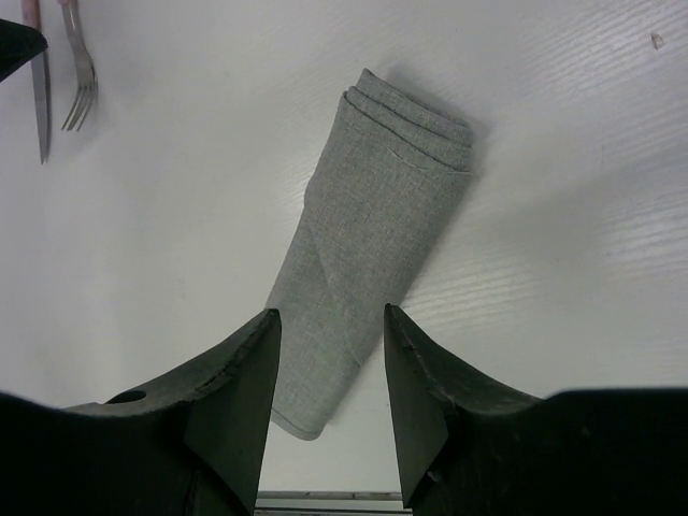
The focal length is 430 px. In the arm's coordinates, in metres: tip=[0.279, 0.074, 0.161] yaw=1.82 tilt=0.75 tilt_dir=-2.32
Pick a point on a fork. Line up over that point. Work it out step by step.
Fork: pixel (87, 81)
Where the gripper would land: (429, 245)
Offset right in the picture ~ -0.306 m
Offset up in the picture ~ 0.117 m
Picture right, in the arm's axes = (cos(yaw), sin(yaw)) = (cos(1.82), sin(1.82)) = (-0.247, 0.969)
Picture up, in the arm's axes = (-sin(yaw), cos(yaw)) = (-0.969, -0.247)
Move = offset right * picture right + offset up * picture up = -0.306 * (-0.247, 0.969) + 0.117 * (-0.969, -0.247) = (-0.038, -0.325) m
New position = tip + move = (0.279, 0.074) + (-0.038, -0.325) = (0.241, -0.251) m
Length of the move = sqrt((-0.038)**2 + (-0.325)**2) = 0.327 m
Lined up before the move (within 0.02 m)? 0.327 >= 0.02, so no
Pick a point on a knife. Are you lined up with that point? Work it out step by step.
Knife: pixel (41, 90)
Where the gripper would land: (429, 245)
Offset right in the picture ~ -0.375 m
Offset up in the picture ~ 0.114 m
Picture right, in the arm's axes = (cos(yaw), sin(yaw)) = (cos(1.82), sin(1.82)) = (-0.247, 0.969)
Picture up, in the arm's axes = (-sin(yaw), cos(yaw)) = (-0.969, -0.247)
Move = offset right * picture right + offset up * picture up = -0.375 * (-0.247, 0.969) + 0.114 * (-0.969, -0.247) = (-0.018, -0.392) m
New position = tip + move = (0.279, 0.074) + (-0.018, -0.392) = (0.261, -0.318) m
Length of the move = sqrt((-0.018)**2 + (-0.392)**2) = 0.392 m
Lined up (within 0.02 m)? 0.392 >= 0.02, so no
